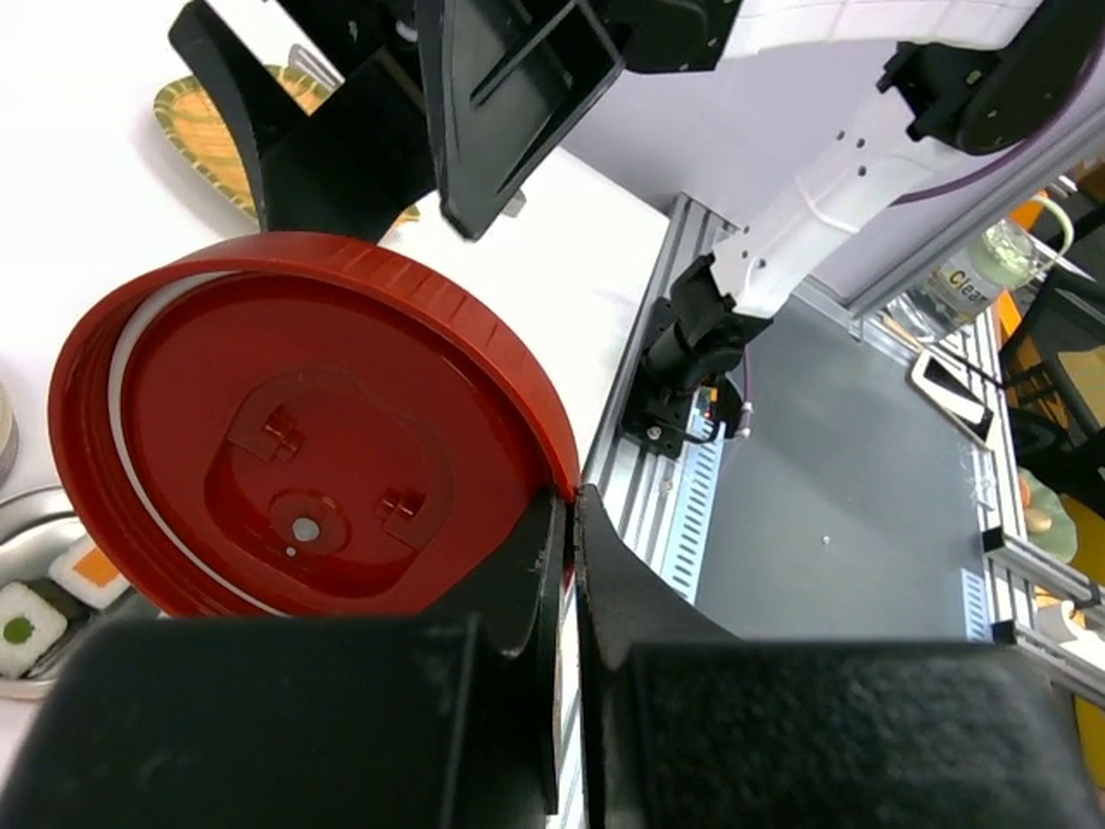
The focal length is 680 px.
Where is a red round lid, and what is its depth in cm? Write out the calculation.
Pixel: (297, 427)
Edges: (50, 423), (568, 423)
Size in pixels = 568 - 50 = 518 px
True size ≈ 11.1 cm
Depth = focal length × true size / size in pixels = 680 × 11.1 / 518 = 14.6 cm
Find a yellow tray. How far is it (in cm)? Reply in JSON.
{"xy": [185, 113], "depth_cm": 57.0}
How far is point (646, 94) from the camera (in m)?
0.82
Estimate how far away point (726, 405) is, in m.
0.73
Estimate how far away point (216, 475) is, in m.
0.16
